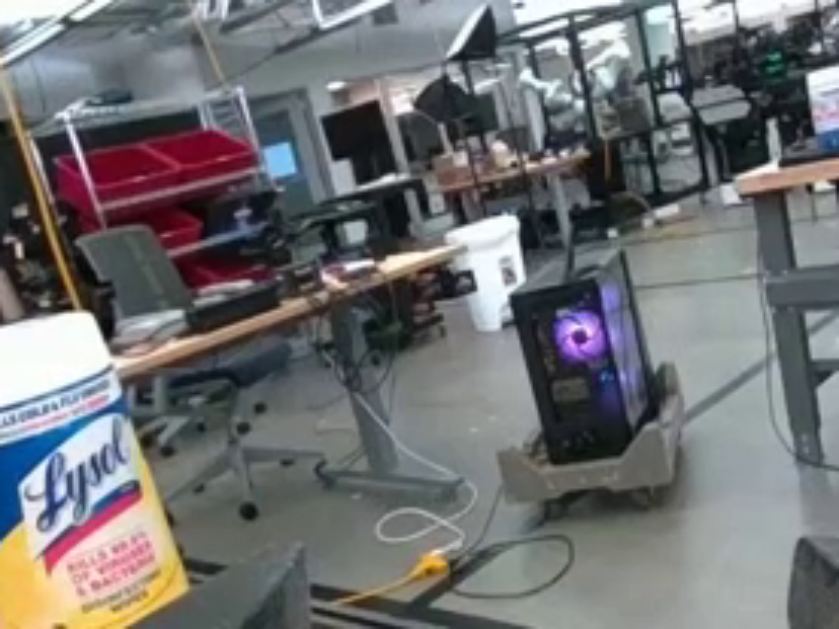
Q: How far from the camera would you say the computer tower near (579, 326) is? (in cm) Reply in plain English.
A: Measured from the camera, the computer tower near (579, 326) is 250.9 cm away.
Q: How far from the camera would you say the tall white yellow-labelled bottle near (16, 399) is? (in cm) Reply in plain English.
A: Measured from the camera, the tall white yellow-labelled bottle near (16, 399) is 50.3 cm away.
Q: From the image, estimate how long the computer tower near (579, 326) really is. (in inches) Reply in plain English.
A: The span of the computer tower near (579, 326) along its longest direction is 19.1 in.
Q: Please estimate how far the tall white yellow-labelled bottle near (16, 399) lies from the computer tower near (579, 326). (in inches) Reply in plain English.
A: The tall white yellow-labelled bottle near (16, 399) and the computer tower near (579, 326) sit about 82.2 in from each other.
